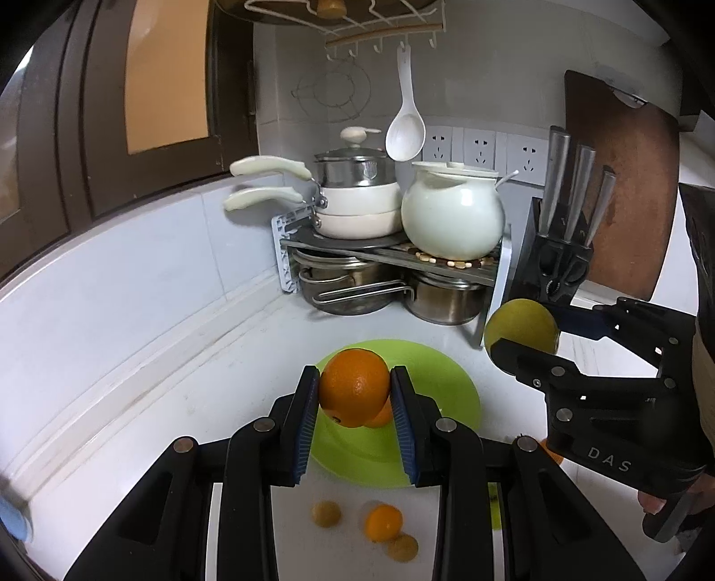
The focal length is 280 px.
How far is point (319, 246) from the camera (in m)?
0.442
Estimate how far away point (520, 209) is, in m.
0.439
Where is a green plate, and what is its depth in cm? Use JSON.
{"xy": [452, 380], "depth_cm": 33.3}
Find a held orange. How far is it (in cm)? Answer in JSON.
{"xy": [355, 388], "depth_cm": 10.6}
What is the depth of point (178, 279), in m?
0.370
